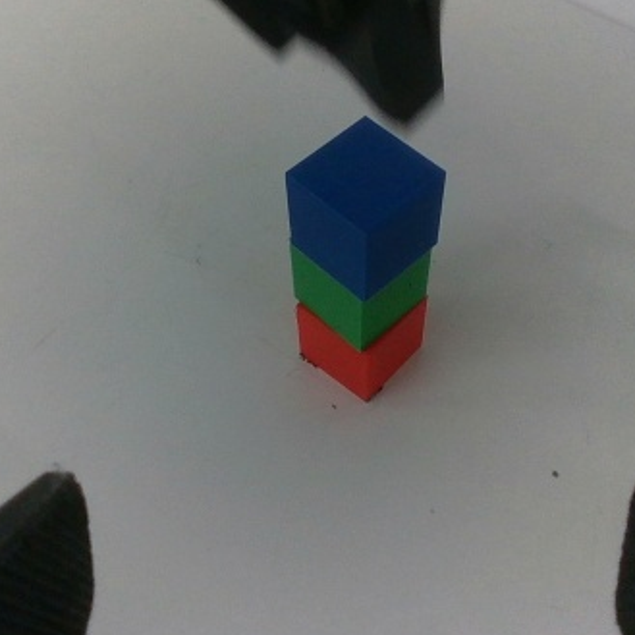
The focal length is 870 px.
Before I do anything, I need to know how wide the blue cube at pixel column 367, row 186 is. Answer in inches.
Somewhere near 2.7 inches.
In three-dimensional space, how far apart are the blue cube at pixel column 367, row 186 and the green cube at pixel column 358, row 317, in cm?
Roughly 6.8 centimetres.
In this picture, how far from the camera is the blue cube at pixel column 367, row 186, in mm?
367 millimetres or so.
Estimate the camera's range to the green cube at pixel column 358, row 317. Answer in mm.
It's roughly 406 millimetres from the lens.
